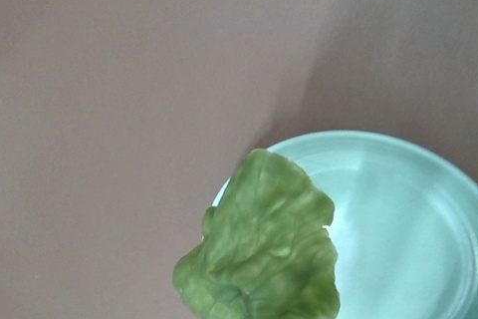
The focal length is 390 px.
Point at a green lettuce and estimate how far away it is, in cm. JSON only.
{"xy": [259, 277], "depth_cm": 13.8}
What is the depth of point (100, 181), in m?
0.303
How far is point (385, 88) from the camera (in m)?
0.221
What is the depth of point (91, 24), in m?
0.252
